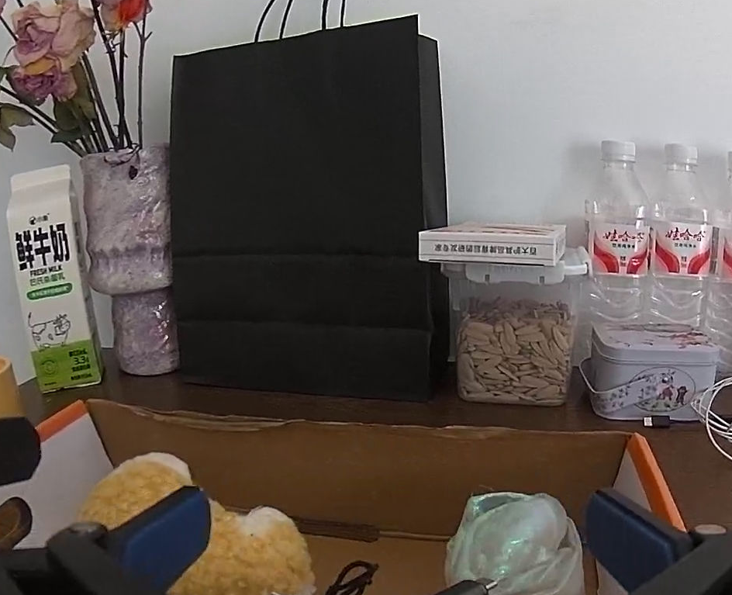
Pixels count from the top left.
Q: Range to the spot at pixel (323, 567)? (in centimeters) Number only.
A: 27.9
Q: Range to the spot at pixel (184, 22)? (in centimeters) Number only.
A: 60.4
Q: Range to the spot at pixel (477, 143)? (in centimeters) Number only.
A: 55.0
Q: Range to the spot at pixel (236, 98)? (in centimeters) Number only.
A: 50.2
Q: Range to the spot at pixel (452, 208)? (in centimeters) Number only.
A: 57.1
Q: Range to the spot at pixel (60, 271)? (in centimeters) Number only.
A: 53.7
